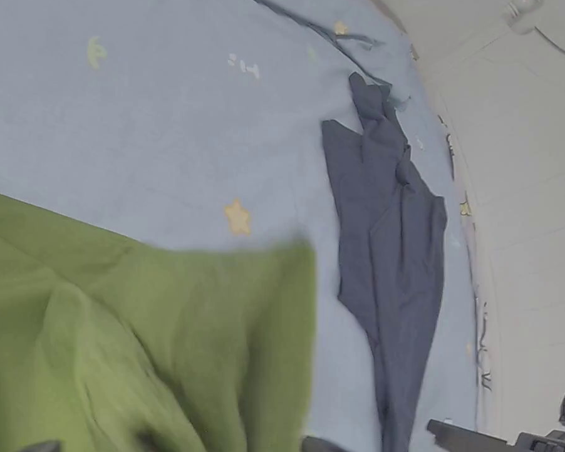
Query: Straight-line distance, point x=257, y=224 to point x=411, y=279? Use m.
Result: roughly 0.303 metres
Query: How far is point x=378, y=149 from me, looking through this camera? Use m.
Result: roughly 0.568 metres
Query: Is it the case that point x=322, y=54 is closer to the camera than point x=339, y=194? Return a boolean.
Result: false
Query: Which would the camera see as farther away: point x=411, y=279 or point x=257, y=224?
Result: point x=411, y=279
